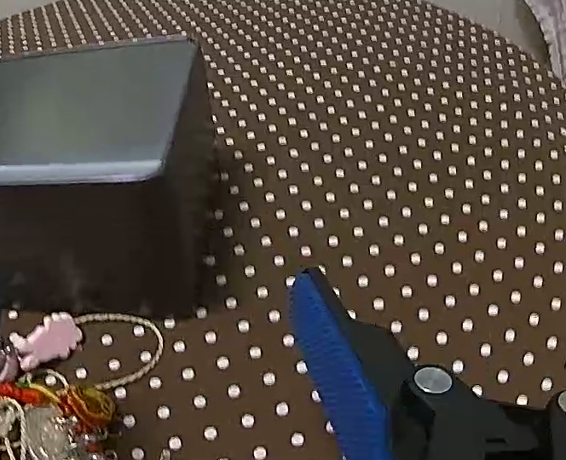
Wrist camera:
Depth-wise, which is further back, the spot at pixel [551, 360] or the spot at pixel [318, 182]? Reply in plain English.
=> The spot at pixel [318, 182].
What's the depth to the spot at pixel [515, 181]? Reply in plain English.
=> Roughly 227 mm from the viewpoint.
How far off is the spot at pixel [114, 280] from whoever took this picture? Reply in plain English.
=> 173 mm, roughly.
distance camera the spot at pixel [408, 273]
Reply in plain English.
=> About 199 mm.
So how far is the spot at pixel [196, 393] from the spot at pixel [551, 360]? Reply in plain English.
=> That's roughly 124 mm.
Find the depth of the spot at pixel [158, 387]. Reply in plain English.
=> Roughly 170 mm from the viewpoint.
